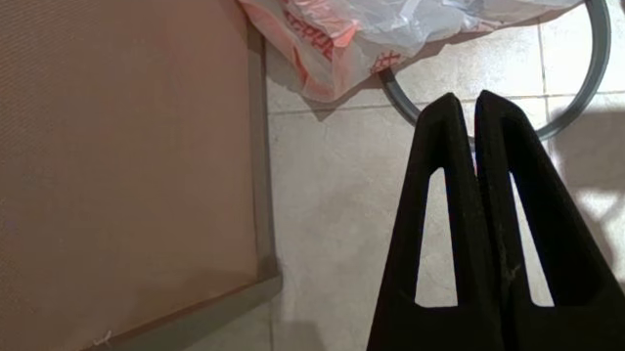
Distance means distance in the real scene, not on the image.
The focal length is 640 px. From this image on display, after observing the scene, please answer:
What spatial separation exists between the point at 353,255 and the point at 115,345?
33.9 cm

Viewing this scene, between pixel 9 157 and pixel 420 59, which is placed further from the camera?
pixel 420 59

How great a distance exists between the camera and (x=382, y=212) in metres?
0.676

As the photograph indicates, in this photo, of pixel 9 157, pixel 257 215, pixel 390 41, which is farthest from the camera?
pixel 257 215

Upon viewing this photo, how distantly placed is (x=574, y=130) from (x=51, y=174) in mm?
523

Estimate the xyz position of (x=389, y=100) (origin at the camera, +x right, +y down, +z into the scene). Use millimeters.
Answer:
(83, -81, 679)

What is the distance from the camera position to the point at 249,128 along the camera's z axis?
0.628m

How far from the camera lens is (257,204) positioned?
0.633 metres

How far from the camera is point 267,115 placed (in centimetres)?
69.4

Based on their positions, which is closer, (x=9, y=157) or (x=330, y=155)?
(x=9, y=157)

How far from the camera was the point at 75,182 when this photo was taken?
1.103 ft

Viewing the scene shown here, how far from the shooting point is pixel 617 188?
2.105ft

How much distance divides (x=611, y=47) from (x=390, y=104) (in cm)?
25.1

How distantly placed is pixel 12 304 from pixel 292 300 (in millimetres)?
412

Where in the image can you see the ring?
[594, 66]

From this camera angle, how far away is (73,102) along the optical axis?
33.1 centimetres

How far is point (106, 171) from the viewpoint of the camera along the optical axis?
36.4 cm

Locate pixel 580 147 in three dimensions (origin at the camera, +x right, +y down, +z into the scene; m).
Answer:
(0.286, -0.030, 0.650)
